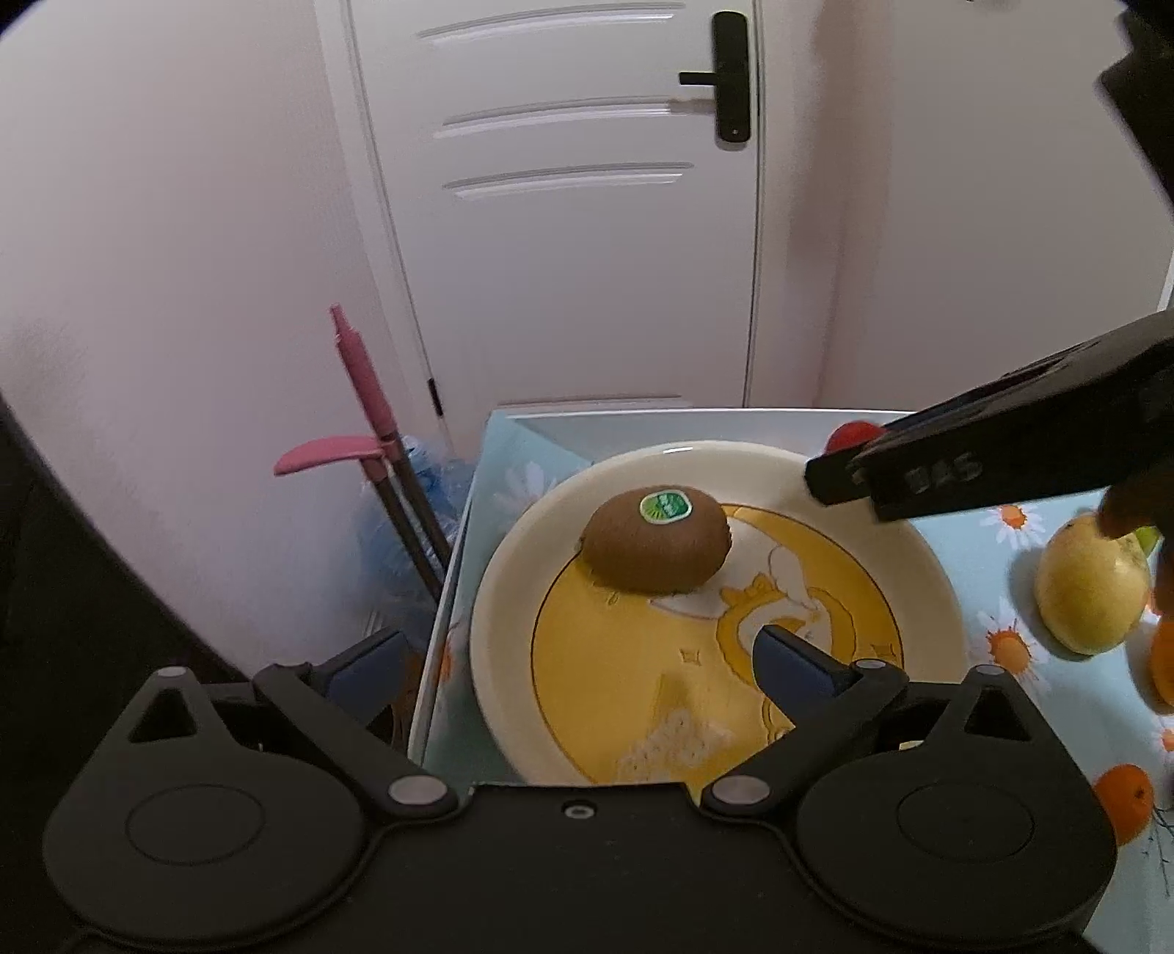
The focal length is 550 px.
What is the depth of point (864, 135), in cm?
73.7
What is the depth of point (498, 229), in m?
1.010
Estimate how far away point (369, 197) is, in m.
0.938
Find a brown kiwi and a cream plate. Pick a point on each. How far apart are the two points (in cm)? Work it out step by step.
Brown kiwi: pixel (654, 555), depth ~ 22.2 cm
Cream plate: pixel (596, 687), depth ~ 21.2 cm
Difference in the image plane ~ 5.8 cm
Depth difference = 22.2 - 21.2 = 1.0 cm
Total distance = sqrt(difference in the image plane**2 + depth difference**2) = sqrt(5.8**2 + 1.0**2) = 5.9 cm
